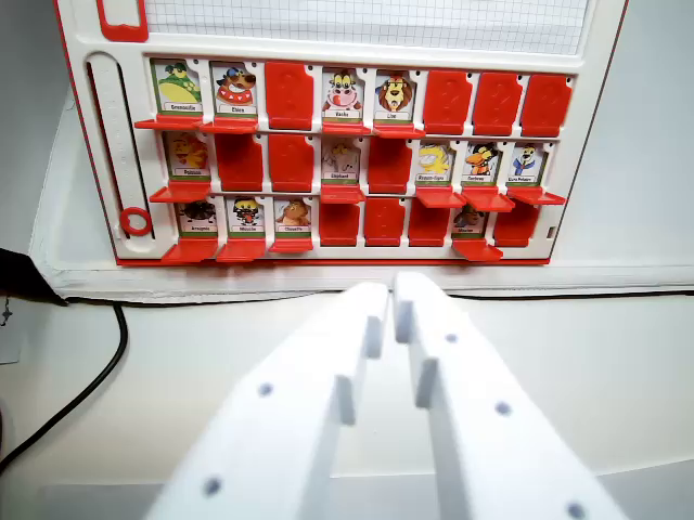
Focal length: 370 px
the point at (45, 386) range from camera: 24.3 centimeters.
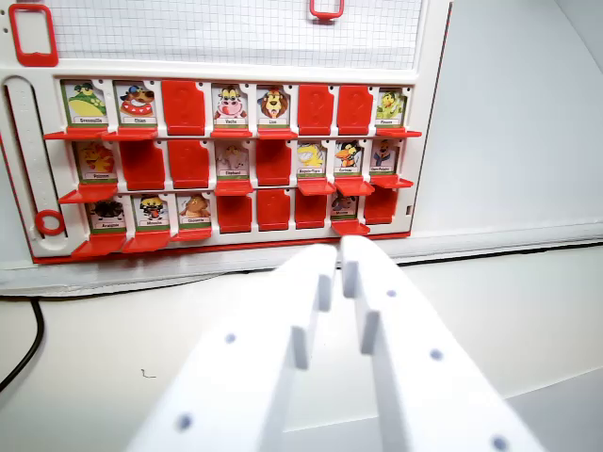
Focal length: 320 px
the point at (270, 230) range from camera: 27.4 centimeters.
